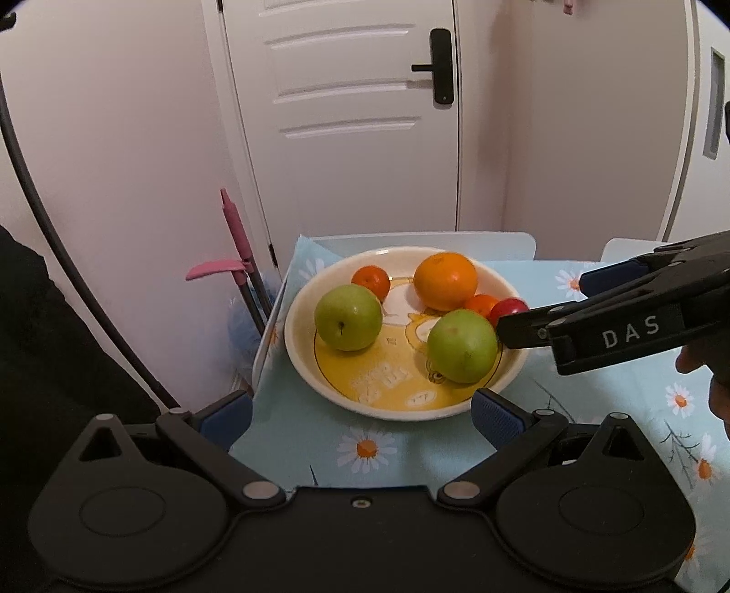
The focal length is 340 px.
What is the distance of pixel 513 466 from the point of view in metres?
0.064

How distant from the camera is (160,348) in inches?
28.58

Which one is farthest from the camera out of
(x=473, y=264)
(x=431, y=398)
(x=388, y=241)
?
(x=388, y=241)

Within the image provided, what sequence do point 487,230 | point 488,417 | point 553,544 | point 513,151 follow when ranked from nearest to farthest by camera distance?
1. point 553,544
2. point 488,417
3. point 513,151
4. point 487,230

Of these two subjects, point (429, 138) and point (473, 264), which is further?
point (429, 138)

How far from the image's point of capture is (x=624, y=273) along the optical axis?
0.562 feet

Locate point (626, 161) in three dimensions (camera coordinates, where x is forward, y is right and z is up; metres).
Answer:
(0.429, 0.484, 0.281)

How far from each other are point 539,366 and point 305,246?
250 mm

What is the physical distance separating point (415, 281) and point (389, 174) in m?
0.962

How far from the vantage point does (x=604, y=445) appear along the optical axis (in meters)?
0.064

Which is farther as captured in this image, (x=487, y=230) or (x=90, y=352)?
(x=487, y=230)

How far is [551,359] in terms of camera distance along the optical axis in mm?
257

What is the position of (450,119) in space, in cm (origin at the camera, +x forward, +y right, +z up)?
(97.6, 29.7, 65.6)

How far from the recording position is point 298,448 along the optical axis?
0.220 m

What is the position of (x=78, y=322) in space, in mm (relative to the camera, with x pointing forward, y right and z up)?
(359, -402, -10)

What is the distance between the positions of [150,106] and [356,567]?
0.947m

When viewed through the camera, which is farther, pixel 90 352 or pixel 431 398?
pixel 90 352

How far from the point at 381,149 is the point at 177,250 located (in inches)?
29.07

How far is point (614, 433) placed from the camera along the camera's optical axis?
7.0 centimetres

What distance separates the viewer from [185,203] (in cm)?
83.0

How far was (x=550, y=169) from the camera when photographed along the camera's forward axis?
2.495 ft

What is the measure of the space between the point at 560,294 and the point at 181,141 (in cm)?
96.8

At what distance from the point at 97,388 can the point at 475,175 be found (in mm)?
1237
